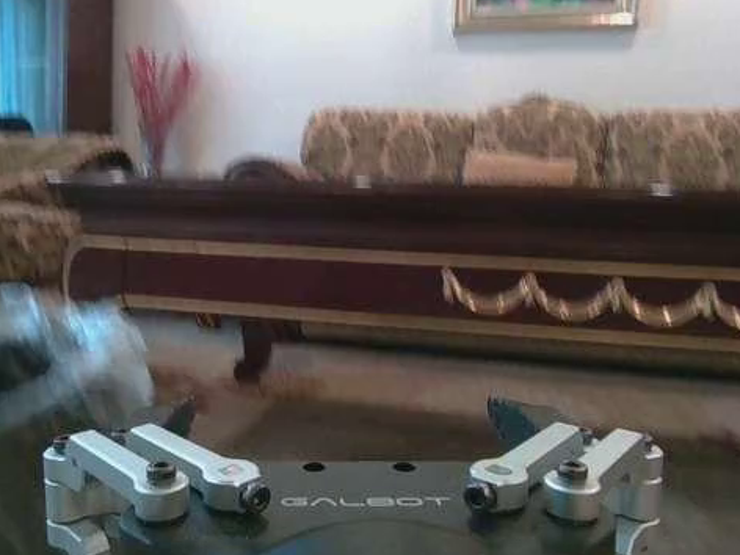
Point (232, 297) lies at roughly 92 centimetres from the camera.
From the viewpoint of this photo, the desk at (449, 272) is 87 centimetres away.
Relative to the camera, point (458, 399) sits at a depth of 163 centimetres.
